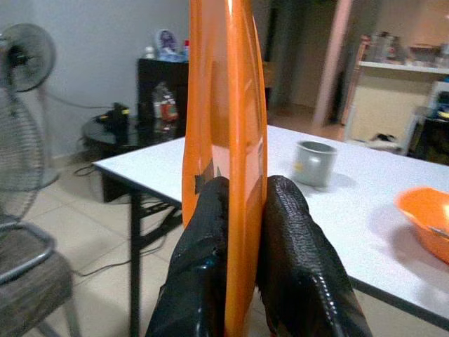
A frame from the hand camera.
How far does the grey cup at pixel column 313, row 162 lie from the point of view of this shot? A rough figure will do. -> 55 centimeters
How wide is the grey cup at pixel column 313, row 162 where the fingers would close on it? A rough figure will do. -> 8 centimeters
